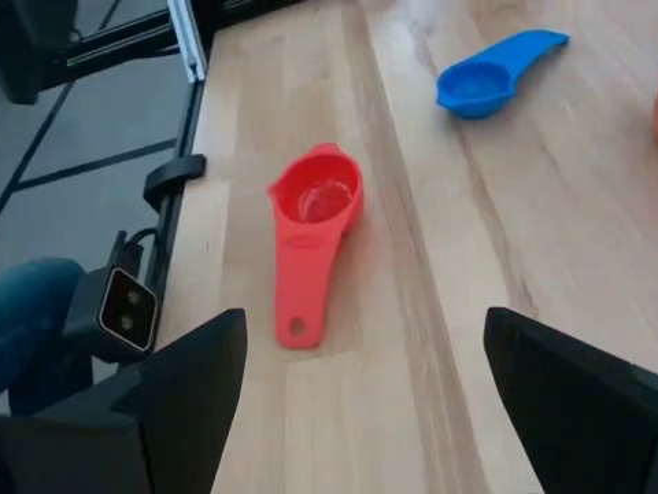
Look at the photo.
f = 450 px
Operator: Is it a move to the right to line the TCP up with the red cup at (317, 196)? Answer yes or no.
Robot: No.
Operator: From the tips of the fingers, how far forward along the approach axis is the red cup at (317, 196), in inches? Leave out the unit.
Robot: 8.0
